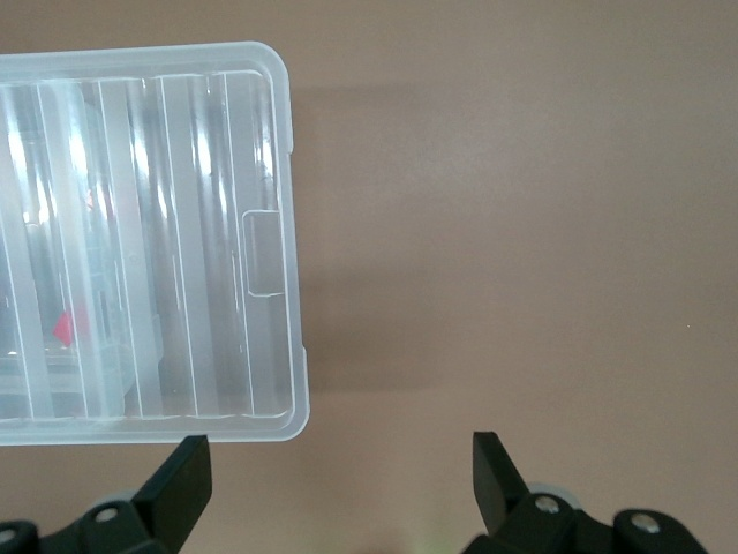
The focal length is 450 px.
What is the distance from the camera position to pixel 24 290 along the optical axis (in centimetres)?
44.7

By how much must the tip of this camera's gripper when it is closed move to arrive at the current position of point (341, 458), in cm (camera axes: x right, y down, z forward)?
(-3.3, 20.5, 49.1)

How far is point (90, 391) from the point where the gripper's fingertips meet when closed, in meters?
0.417

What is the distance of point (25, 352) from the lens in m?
0.459

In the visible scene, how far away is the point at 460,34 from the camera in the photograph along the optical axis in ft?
1.856

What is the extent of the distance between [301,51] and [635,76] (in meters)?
0.431

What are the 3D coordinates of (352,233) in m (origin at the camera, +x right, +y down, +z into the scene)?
(-0.027, -0.061, 0.607)

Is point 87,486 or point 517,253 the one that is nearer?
point 517,253

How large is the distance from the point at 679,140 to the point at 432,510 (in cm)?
61.8

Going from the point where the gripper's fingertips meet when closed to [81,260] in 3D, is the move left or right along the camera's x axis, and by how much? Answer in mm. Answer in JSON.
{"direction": "left", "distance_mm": 283}

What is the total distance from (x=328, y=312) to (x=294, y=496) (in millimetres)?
289

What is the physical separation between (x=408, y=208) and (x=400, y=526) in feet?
1.554

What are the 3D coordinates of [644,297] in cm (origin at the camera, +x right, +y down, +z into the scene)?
(37.3, 2.5, 60.7)

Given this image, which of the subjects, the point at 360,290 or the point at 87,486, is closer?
the point at 360,290

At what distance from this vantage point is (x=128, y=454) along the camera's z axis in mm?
659

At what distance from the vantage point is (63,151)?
42.3cm

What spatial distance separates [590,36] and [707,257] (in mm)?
332

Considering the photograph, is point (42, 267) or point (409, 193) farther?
point (409, 193)

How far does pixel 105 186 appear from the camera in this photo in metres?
0.465

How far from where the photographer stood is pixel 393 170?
1.948 ft

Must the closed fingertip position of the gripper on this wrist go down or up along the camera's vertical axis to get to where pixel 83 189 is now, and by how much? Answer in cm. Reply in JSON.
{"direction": "up", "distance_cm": 14.8}

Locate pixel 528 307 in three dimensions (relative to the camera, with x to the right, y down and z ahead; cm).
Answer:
(21.6, 4.0, 61.4)

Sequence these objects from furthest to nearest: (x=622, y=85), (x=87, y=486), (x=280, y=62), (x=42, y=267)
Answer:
(x=87, y=486), (x=622, y=85), (x=42, y=267), (x=280, y=62)

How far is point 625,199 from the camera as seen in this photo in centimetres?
58.9

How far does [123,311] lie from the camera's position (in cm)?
49.9

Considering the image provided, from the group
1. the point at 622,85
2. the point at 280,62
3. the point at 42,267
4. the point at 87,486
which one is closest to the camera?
the point at 280,62

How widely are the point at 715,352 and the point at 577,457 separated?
0.790ft
